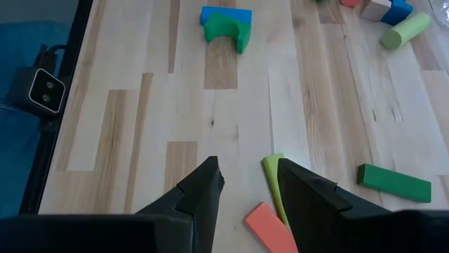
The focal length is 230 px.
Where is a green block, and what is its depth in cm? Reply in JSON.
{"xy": [377, 178], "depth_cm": 25.8}
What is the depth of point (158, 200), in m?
0.07
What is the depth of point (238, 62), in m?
0.33
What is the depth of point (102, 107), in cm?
30.1
